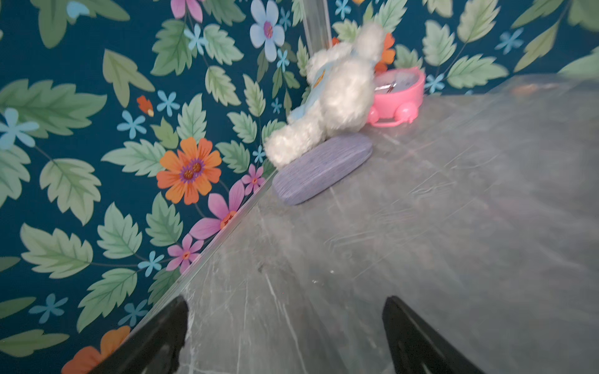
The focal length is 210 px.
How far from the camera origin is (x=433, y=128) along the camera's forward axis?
1.083 ft

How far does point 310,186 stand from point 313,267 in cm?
11.0

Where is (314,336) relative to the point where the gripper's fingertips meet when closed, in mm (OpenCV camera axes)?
(23, 75, 94)

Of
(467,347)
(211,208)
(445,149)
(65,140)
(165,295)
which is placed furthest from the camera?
(211,208)

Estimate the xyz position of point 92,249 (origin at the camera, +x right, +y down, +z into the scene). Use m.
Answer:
(-0.245, 0.071, 0.259)

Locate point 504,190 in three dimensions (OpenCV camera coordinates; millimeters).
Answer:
(233, 2, 226)

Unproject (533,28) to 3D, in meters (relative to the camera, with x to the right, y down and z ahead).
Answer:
(0.342, -0.210, 0.292)

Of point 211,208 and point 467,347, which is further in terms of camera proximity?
point 211,208

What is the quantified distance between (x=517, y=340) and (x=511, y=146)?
0.728ft

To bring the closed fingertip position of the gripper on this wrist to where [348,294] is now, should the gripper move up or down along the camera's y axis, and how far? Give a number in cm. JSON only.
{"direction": "down", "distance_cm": 4.7}

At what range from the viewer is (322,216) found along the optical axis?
0.280 m

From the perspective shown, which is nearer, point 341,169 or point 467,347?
point 467,347

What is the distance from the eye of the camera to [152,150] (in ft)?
0.947

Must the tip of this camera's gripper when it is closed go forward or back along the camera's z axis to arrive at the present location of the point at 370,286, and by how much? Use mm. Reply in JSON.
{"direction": "forward", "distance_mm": 107}

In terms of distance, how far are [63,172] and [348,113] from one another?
1.082 ft

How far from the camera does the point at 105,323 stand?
11.06 inches

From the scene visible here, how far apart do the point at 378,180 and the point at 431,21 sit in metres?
0.278

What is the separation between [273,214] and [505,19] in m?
0.429

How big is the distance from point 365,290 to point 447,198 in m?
0.140

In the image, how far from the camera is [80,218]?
24.5 centimetres

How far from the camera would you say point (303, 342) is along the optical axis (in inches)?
7.45

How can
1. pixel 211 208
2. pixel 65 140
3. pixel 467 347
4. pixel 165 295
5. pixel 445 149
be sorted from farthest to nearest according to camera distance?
1. pixel 211 208
2. pixel 165 295
3. pixel 445 149
4. pixel 65 140
5. pixel 467 347

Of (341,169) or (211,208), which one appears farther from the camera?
(211,208)

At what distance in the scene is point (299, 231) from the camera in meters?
0.276

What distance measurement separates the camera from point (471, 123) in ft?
1.031

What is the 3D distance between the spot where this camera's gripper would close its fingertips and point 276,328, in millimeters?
135

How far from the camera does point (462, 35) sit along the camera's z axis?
33.4 cm
